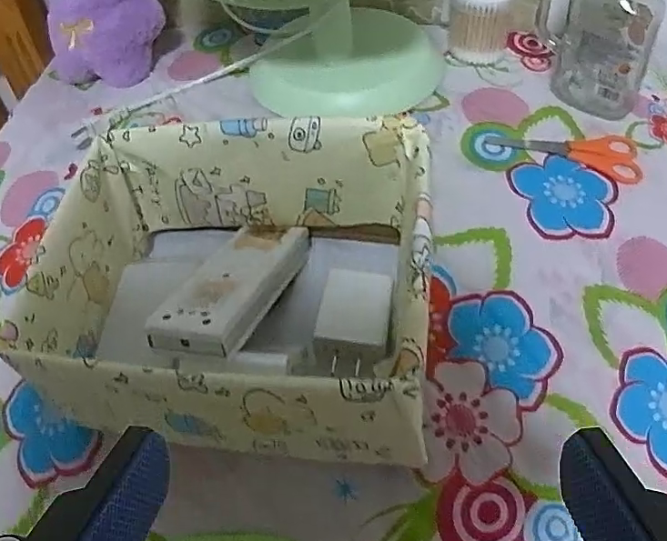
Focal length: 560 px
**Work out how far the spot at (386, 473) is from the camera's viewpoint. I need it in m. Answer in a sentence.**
The scene depth at the spot at (386, 473) is 0.279 meters.

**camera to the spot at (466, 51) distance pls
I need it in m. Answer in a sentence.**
In camera coordinates, the spot at (466, 51) has a depth of 0.476 meters.

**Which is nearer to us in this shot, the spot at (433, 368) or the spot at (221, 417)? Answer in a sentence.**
Of the spot at (433, 368) and the spot at (221, 417), the shallower in depth is the spot at (221, 417).

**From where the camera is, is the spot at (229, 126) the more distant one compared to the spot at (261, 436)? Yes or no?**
Yes

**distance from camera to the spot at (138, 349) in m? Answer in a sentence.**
The spot at (138, 349) appears at a camera distance of 0.292 meters.

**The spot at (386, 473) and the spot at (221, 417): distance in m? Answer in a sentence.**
The Euclidean distance from the spot at (386, 473) to the spot at (221, 417) measures 0.098 meters.

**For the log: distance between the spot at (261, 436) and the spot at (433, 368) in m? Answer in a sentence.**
The direct distance between the spot at (261, 436) and the spot at (433, 368) works out to 0.112 meters.

